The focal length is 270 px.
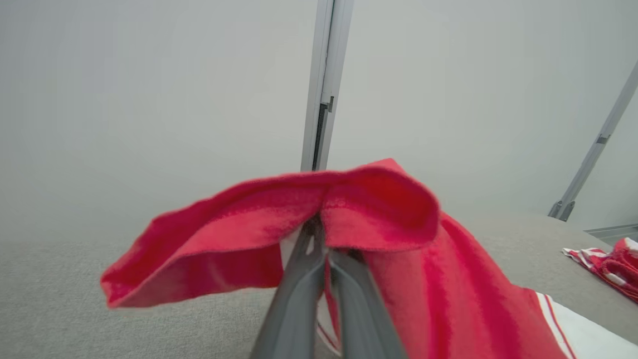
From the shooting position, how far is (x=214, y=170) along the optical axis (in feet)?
2.095

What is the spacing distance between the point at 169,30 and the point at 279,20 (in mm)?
200

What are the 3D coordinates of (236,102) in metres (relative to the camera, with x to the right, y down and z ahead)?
(-0.171, -0.158, 0.591)

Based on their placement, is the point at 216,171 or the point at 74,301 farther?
the point at 216,171

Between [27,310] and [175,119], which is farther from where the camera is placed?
[175,119]

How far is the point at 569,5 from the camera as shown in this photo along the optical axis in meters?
0.672

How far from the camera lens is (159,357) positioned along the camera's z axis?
194 millimetres

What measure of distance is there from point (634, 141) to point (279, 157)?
1.327 m

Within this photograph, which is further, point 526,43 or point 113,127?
point 526,43

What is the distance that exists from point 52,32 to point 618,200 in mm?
1900

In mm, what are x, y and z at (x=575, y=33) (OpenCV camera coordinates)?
(702, -403, 712)

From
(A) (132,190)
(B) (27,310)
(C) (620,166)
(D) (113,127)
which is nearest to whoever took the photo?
(B) (27,310)

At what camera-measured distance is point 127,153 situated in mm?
575

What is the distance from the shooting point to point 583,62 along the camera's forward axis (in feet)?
2.478

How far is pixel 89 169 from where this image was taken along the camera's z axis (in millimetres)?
567

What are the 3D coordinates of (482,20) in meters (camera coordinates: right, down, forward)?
(0.386, -0.375, 0.641)

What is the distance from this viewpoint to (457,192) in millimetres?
858

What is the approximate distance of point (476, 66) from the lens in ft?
2.259

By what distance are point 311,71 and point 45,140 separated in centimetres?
53.2

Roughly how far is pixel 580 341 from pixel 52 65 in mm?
841

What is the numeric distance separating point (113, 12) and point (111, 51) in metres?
0.063

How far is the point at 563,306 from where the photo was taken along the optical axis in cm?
28.3

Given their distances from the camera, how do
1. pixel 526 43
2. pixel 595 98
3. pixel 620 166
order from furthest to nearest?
1. pixel 620 166
2. pixel 595 98
3. pixel 526 43
